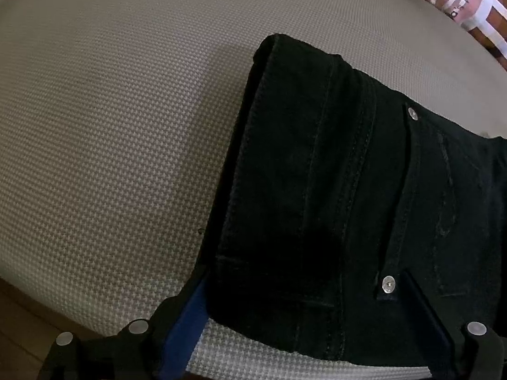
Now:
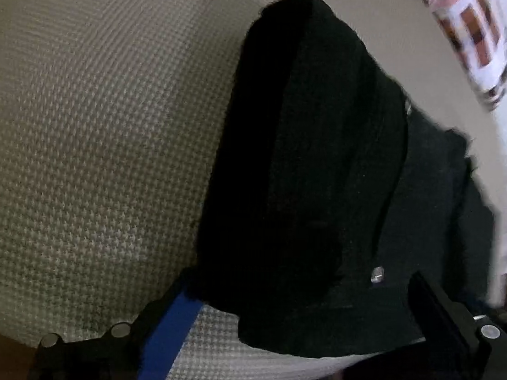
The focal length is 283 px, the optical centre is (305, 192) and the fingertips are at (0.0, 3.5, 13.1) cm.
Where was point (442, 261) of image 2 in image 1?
[500, 277]
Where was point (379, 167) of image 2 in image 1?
[375, 178]
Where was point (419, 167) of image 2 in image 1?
[434, 178]
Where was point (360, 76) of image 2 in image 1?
[342, 95]
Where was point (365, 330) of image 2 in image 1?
[379, 340]
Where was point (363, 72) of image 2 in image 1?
[348, 90]
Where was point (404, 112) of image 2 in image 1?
[406, 123]
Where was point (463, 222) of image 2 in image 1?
out of view
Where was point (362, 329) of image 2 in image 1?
[375, 338]
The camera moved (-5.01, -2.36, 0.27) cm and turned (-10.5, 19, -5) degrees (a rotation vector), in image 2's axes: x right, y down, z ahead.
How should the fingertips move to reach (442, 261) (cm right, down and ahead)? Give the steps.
Match in image 1: (500, 277)
Lens distortion: too large to triangulate
Depth ~ 26.1 cm
Right of the camera ~ 14.1 cm
Down from the camera ~ 7.1 cm
Offset = (right, down, depth) - fingertips = (14.1, 7.1, 26.1) - (0.0, 3.5, 13.1) = (14.1, 3.6, 13.0) cm
Would the fingertips close on that exact spot? no
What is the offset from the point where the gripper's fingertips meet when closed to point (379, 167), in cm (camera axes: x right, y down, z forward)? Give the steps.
Match in image 1: (375, 178)
Lens distortion: small
With the camera's turn undone = (375, 178) rotated by (10.5, -19, 5) degrees = (283, 128)
Parallax in x = 283 - 379 = -96 px
Pixels from centre = 283 - 305 = -22 px
Depth = (focal length * move right - pixels from centre * move ahead) / parallax = (283 * (-5.01) - (-22) * 0.27) / (-96) = (-1417.83 - (-5.94)) / (-96) = -1411.89 / (-96) = 14.7 cm
Right of the camera = (x - centre x) * depth / focal length = (379 - 305) * 14.7 / 283 = 3.8 cm
Down from the camera = (y - centre y) * depth / focal length = (167 - 192) * 14.7 / 283 = -1.3 cm
Offset = (right, down, depth) - fingertips = (3.8, -1.3, 14.7) - (0.0, 3.5, 13.1) = (3.8, -4.8, 1.6) cm
Would the fingertips close on that exact spot? no
